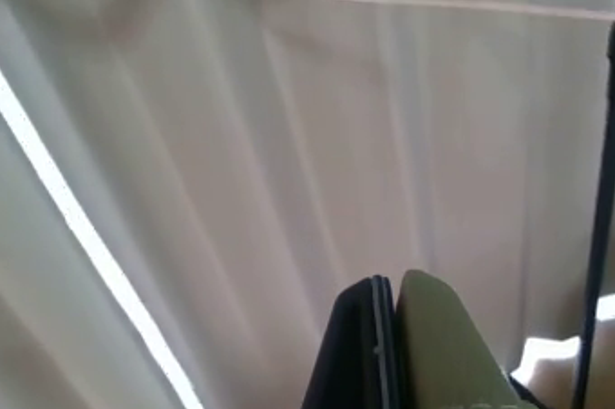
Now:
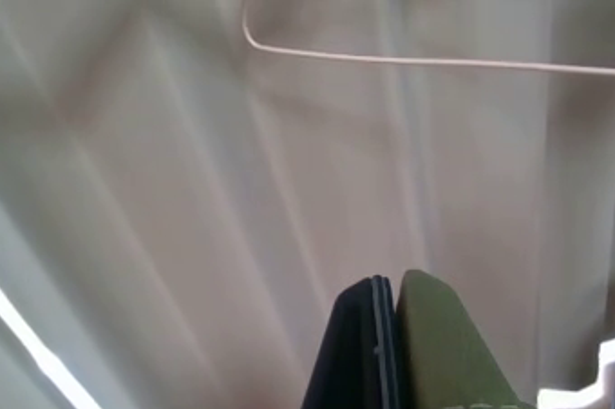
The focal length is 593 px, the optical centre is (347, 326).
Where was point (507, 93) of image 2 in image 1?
[495, 45]
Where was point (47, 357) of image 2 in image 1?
[88, 231]
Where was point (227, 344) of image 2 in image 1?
[235, 247]
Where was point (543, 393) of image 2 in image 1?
[530, 342]
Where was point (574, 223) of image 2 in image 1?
[561, 175]
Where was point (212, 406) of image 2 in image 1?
[221, 302]
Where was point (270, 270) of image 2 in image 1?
[274, 182]
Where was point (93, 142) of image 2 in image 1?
[133, 57]
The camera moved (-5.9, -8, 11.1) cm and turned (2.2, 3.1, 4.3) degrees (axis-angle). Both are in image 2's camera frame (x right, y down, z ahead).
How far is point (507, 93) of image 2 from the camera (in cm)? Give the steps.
Match in image 1: (495, 45)
Lens distortion: small
With the camera's turn undone = (495, 45) rotated by (-2.2, -3.1, -4.3) degrees = (439, 66)
Parallax in x = 439 - 507 = -68 px
Pixels from centre = 439 - 347 = 92 px
Depth = (focal length × move right - pixels from centre × move ahead) / parallax = (593 × (-5.9) - 92 × 11.1) / (-68) = (-3498.7 - 1021.2) / (-68) = -4519.9 / (-68) = 66.5 cm
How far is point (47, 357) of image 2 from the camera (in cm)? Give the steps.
Match in image 1: (88, 231)
Lens distortion: small
With the camera's turn undone = (88, 231) rotated by (-2.2, -3.1, -4.3) degrees = (44, 273)
Parallax in y = 273 - 357 = -84 px
Pixels from centre = 273 - 326 = -53 px
Depth = (focal length × move down - pixels from centre × move ahead) / parallax = (593 × (-8) - (-53) × 11.1) / (-84) = (-4744 - (-588.3)) / (-84) = -4155.7 / (-84) = 49.5 cm
